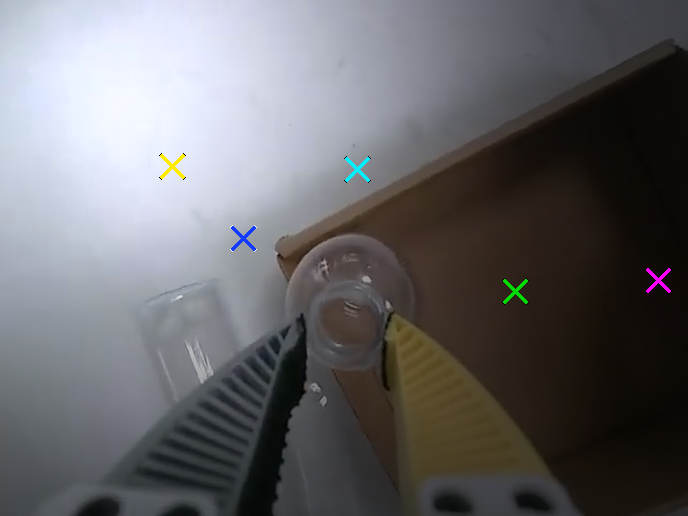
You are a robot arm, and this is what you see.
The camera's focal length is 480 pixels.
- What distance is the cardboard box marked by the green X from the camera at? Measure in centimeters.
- Around 22.0 cm.
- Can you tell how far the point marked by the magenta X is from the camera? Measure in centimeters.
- Around 21.5 cm.
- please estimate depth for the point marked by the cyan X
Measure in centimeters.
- Around 22.2 cm.
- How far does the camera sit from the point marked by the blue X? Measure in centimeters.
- Around 22.9 cm.
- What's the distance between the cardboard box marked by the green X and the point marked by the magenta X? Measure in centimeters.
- Around 6.2 cm.
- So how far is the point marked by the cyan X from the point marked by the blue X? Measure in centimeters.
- Around 6.2 cm.
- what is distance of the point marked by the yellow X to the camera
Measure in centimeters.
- Around 22.9 cm.
